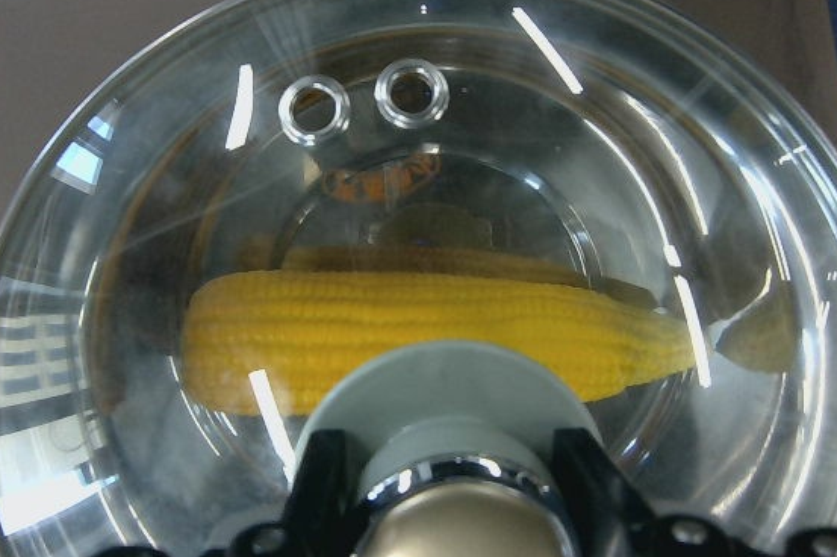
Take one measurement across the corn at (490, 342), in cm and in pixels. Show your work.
Actual size ≈ 16.1 cm
Edge pixels: (183, 342), (689, 342)
Apparent size = 689 - 183 = 506 px
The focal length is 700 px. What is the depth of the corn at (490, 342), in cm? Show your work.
Depth = focal length × actual size / apparent size = 700 × 16.1 / 506 = 22.3 cm
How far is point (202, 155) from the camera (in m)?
0.215
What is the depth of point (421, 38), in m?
0.205
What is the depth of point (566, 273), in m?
0.241
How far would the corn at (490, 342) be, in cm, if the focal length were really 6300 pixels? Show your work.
Depth = focal length × actual size / apparent size = 6300 × 16.1 / 506 = 200.5 cm
